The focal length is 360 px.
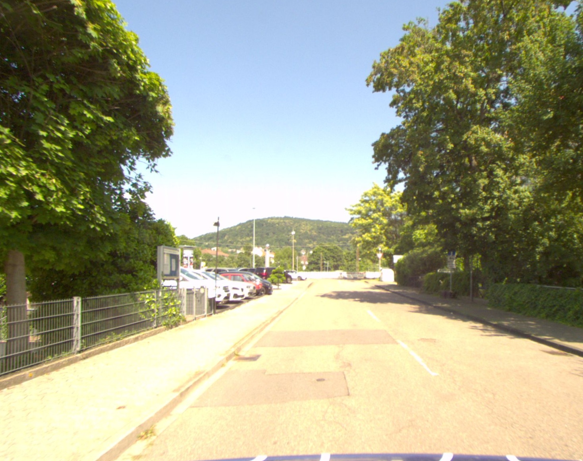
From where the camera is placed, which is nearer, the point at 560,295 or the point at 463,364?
the point at 463,364

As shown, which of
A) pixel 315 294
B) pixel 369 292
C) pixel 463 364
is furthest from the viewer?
pixel 369 292

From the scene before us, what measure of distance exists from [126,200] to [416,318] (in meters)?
13.0

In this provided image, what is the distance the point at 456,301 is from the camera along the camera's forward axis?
58.7 feet

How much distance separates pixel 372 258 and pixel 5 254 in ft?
157

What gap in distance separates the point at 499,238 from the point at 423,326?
5.55m

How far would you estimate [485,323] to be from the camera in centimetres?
1329

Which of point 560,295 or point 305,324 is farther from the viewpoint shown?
point 560,295

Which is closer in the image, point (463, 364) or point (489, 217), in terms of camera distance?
point (463, 364)

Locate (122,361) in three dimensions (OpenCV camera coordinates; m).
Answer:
(-2.99, 2.35, 6.55)

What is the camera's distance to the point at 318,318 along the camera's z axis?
1261 cm

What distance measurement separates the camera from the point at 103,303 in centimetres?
798

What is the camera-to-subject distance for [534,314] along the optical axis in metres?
10.8

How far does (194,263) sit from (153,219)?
39.5 metres

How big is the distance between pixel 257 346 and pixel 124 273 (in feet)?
11.0

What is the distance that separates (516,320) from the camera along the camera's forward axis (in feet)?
37.2

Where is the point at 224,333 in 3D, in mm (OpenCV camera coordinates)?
(-1721, 2720, 9505)

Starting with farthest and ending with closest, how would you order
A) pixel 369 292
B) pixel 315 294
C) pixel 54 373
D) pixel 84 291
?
pixel 369 292, pixel 315 294, pixel 84 291, pixel 54 373

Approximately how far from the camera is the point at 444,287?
20.6 meters

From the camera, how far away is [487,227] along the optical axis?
43.7 feet

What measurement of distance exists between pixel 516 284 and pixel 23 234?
15.7m

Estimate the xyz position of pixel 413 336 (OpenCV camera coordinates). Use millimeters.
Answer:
(3932, 3382, 10892)

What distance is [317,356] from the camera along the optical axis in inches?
333
